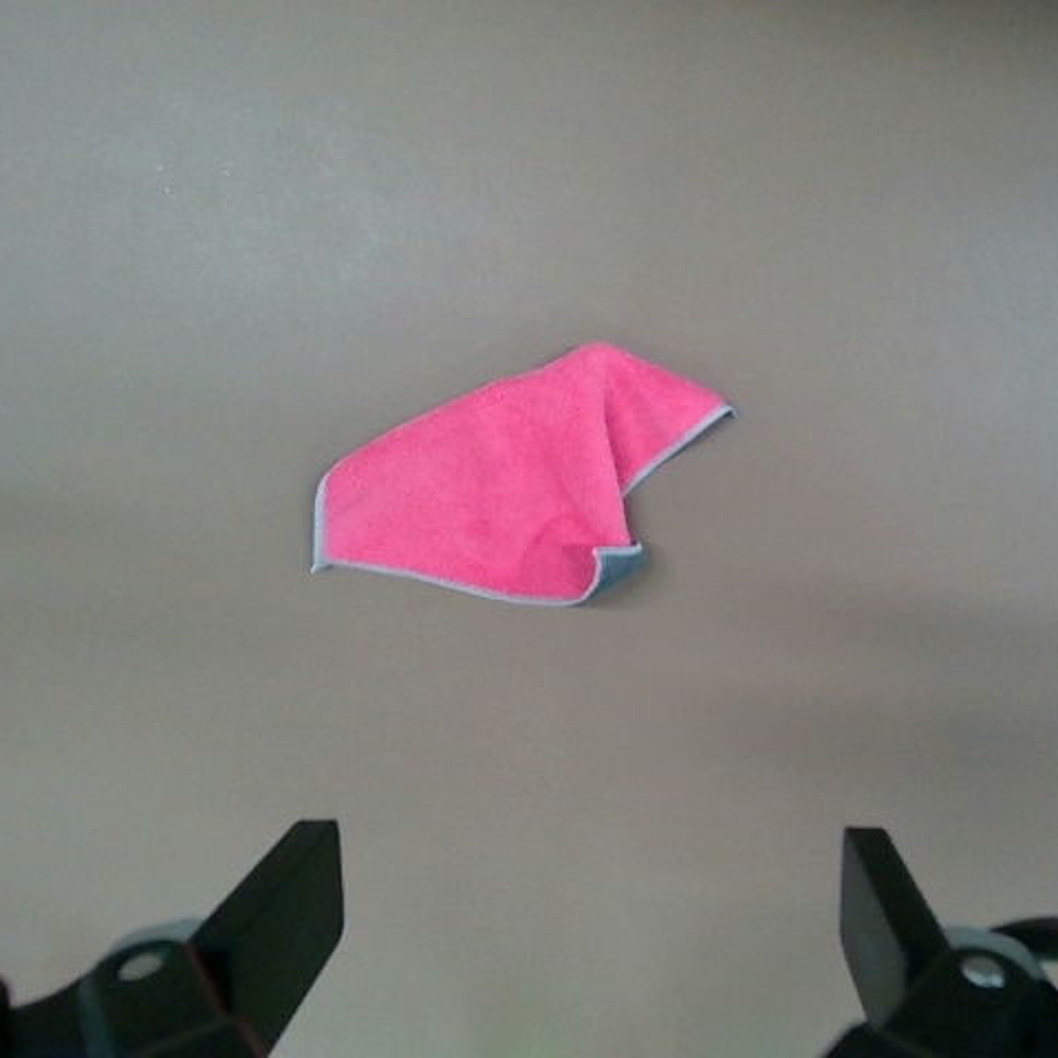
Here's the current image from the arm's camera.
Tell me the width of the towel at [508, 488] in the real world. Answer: roughly 15.3 cm
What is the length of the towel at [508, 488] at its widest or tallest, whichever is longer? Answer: roughly 26.8 cm
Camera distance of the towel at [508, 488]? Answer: roughly 56.1 cm
